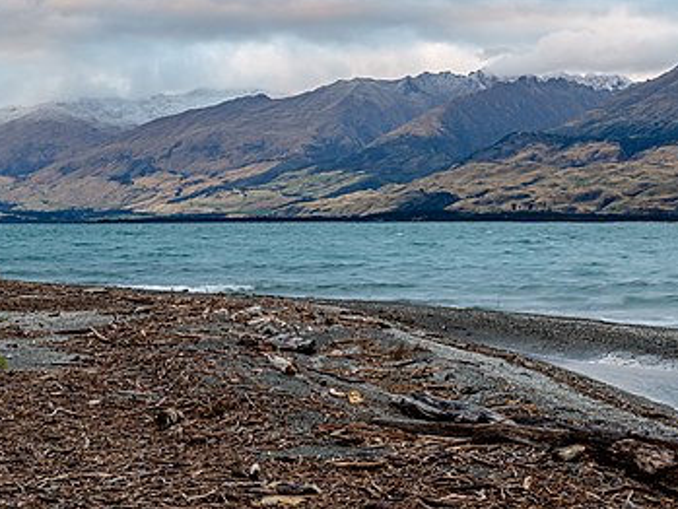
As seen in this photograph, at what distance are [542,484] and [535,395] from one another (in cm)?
815

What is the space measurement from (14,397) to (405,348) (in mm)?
10064

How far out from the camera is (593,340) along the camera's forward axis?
30859mm

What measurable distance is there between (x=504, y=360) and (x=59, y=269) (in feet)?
191

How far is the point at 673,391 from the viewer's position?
22.6 metres

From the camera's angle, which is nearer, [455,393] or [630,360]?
[455,393]

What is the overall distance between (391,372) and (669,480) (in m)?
9.79

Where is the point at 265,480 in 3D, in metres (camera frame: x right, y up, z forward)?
(-0.62, -1.89, 10.00)

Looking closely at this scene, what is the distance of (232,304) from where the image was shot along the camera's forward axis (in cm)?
3010

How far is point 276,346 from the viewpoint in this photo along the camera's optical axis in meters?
20.7

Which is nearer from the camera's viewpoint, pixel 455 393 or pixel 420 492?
pixel 420 492

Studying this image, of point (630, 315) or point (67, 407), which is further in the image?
point (630, 315)

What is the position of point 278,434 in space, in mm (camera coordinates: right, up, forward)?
(-612, -1819, 12111)

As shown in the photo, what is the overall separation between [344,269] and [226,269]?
7947mm

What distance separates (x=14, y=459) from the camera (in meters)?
10.9

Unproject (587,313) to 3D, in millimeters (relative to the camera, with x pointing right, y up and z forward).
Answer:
(9052, -2158, 43834)

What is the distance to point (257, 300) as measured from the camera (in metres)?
35.2

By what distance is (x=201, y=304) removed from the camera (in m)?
29.3

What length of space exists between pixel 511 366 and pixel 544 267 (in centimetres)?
5775

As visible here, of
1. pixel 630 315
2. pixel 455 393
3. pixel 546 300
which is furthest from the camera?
pixel 546 300

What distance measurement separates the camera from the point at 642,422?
16032 mm

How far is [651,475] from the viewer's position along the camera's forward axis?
31.8ft

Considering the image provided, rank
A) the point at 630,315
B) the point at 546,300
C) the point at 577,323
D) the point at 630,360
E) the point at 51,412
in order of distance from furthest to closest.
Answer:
the point at 546,300 > the point at 630,315 > the point at 577,323 > the point at 630,360 > the point at 51,412
